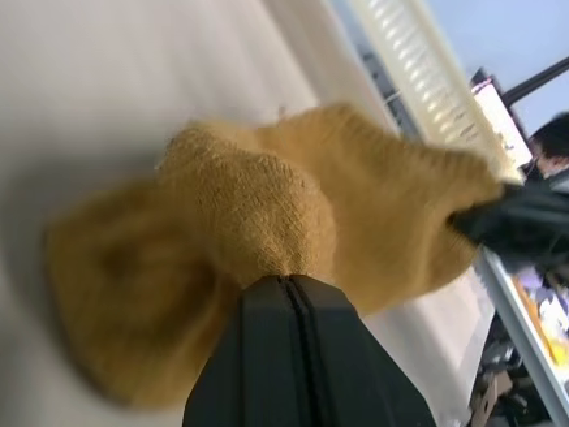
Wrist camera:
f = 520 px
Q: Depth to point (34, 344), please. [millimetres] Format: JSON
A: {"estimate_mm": 99}
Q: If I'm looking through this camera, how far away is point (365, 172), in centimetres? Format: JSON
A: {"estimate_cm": 19.3}
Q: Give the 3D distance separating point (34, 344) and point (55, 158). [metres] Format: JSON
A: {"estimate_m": 0.052}
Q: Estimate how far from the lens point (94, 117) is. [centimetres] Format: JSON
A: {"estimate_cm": 15.2}
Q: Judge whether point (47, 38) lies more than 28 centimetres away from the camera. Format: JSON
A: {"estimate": false}
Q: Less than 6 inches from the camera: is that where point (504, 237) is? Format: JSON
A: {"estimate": false}
